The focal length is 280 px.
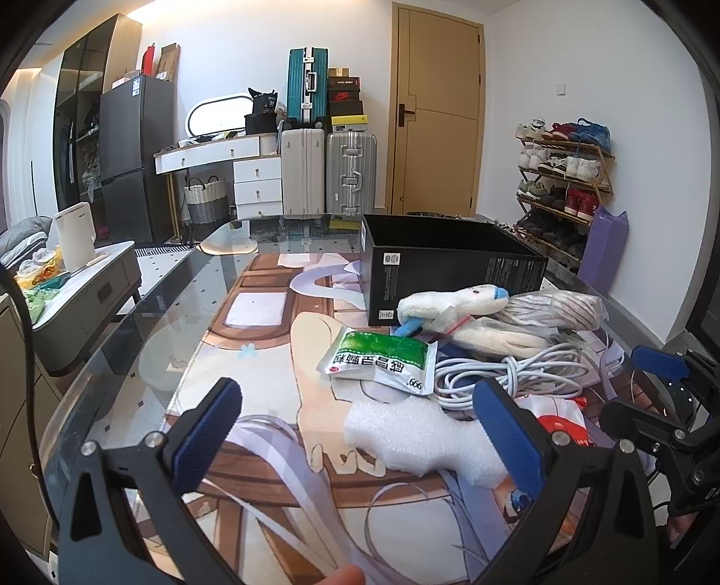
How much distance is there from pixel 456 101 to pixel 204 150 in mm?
2176

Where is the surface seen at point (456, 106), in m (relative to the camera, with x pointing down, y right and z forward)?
(-1.784, 0.909, 1.982)

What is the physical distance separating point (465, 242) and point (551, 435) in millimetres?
303

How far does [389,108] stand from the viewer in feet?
6.408

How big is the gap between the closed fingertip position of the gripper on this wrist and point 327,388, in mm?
61

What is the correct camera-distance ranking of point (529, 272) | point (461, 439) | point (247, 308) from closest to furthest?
point (461, 439) → point (529, 272) → point (247, 308)

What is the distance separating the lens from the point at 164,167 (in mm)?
1499

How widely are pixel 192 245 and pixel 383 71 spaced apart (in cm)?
211.5

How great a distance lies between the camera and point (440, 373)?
0.608ft

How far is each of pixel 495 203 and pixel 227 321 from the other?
8.460 ft

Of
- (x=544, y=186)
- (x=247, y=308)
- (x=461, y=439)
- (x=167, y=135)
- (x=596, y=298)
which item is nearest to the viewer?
(x=461, y=439)

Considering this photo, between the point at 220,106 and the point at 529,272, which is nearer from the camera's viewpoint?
the point at 529,272

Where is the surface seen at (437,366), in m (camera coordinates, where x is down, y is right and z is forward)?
(0.049, 0.057, 0.192)

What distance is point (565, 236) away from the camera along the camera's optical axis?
1293 millimetres

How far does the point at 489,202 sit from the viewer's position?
2.308 metres

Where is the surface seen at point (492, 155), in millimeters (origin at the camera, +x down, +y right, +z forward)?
(-1348, 1251, 2110)

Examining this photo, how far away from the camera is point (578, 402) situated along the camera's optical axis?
0.454 ft

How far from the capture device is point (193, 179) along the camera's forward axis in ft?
6.242

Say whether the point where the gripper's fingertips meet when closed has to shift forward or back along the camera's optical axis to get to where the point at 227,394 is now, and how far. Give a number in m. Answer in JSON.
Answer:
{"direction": "back", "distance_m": 0.042}

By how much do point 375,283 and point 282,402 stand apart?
117 mm

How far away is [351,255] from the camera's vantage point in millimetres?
396

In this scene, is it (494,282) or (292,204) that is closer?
(494,282)

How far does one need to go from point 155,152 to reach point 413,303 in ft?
7.836

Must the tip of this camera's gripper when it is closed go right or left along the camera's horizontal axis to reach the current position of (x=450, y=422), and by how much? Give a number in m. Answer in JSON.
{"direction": "right", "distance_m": 0.050}

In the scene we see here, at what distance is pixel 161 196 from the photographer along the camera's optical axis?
5.554 ft

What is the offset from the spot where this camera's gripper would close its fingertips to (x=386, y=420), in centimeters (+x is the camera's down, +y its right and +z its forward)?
(2.9, 1.5, 0.4)

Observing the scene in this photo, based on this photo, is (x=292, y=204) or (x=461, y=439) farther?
(x=292, y=204)
